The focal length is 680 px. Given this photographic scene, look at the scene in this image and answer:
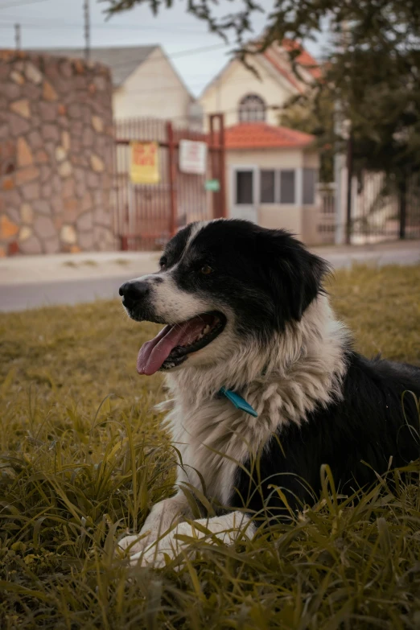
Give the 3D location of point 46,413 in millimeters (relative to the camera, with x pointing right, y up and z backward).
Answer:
(-919, -555, -3809)

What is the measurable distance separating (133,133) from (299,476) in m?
17.4

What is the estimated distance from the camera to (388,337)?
563 cm

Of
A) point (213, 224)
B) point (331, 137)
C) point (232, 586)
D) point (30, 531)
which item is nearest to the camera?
point (232, 586)

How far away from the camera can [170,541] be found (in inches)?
91.8

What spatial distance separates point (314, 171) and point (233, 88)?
1169cm

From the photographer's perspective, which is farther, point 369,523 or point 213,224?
point 213,224

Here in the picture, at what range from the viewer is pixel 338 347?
9.86ft

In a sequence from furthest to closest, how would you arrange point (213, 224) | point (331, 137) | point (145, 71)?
point (145, 71), point (331, 137), point (213, 224)

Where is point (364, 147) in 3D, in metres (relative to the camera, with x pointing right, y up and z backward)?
(5.47, 5.94, -24.08)

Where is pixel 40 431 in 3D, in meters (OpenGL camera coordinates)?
(-0.86, -0.59, -3.43)

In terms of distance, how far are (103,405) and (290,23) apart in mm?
4319

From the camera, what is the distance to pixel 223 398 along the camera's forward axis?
2.95 metres

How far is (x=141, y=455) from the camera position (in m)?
3.03

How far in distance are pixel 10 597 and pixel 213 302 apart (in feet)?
4.66

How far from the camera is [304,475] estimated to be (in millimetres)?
2627

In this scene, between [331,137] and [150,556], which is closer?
[150,556]

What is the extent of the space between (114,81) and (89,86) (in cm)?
2061

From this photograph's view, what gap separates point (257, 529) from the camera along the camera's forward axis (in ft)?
7.66

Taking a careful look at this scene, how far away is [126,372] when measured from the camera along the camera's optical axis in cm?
541

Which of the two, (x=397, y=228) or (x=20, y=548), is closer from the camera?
(x=20, y=548)

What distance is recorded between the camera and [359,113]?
787 cm

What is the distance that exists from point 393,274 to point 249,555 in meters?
7.93
